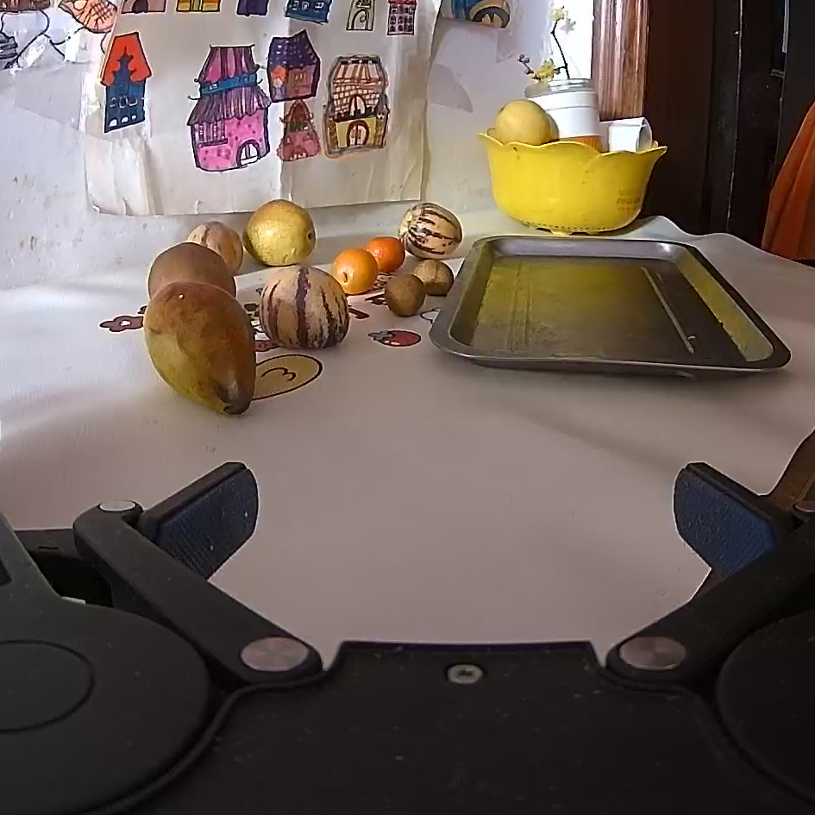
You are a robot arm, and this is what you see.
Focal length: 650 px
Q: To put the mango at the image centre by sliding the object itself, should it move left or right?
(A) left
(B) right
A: B
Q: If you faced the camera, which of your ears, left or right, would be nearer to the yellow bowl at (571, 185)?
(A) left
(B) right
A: A
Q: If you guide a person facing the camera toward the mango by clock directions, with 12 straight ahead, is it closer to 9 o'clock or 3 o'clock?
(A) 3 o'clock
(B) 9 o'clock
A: A
